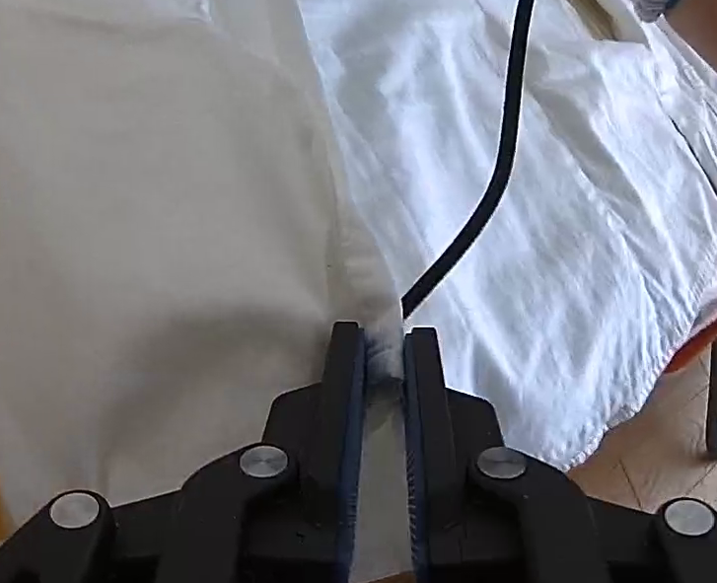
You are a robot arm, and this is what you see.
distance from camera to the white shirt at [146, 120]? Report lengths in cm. 15cm
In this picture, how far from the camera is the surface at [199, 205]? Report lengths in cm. 14cm
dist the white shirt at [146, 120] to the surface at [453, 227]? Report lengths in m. 0.11m
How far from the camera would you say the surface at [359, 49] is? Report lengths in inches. 9in
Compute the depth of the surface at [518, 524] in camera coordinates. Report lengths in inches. 3in
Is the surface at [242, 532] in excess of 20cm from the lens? no
